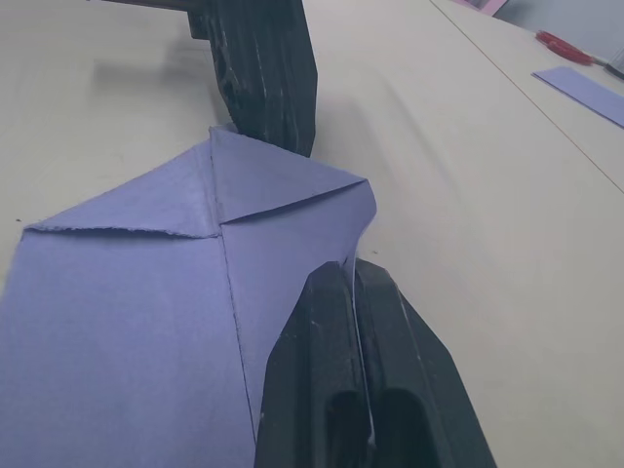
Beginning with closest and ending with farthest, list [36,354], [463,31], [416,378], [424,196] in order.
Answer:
[416,378] < [36,354] < [424,196] < [463,31]

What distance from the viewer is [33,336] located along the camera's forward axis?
8.4 centimetres

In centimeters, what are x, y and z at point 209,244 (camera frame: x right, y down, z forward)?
(-3.0, 0.4, 11.2)

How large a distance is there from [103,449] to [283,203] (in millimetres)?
82

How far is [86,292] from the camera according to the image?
0.306ft

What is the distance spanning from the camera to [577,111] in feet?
1.213

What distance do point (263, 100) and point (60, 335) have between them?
91 mm

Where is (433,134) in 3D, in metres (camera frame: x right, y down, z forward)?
(0.074, -0.059, 0.230)

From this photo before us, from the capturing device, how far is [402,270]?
0.454ft

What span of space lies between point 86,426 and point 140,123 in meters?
0.107

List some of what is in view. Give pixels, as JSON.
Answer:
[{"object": "cream table", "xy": [467, 176]}]

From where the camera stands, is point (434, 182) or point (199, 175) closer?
point (199, 175)

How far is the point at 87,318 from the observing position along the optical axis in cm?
9.0

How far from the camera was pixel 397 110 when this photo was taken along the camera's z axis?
0.237 m

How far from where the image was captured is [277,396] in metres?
0.059

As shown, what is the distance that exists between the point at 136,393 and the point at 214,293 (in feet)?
0.098

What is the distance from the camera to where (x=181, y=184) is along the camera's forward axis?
0.122 metres

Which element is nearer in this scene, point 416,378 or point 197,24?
point 416,378
